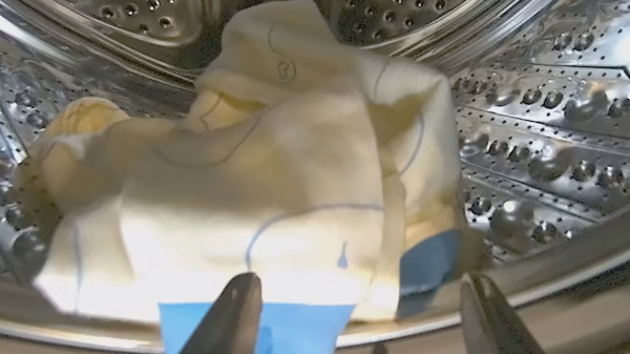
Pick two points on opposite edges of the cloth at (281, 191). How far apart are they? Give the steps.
Physical span ≈ 14.7 cm
Edge pixels: (63, 310), (450, 100)
Apparent span = √((450 - 63)² + (310 - 100)²) = 440 px
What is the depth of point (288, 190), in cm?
15.1
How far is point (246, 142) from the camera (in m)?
0.159
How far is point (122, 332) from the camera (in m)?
0.167
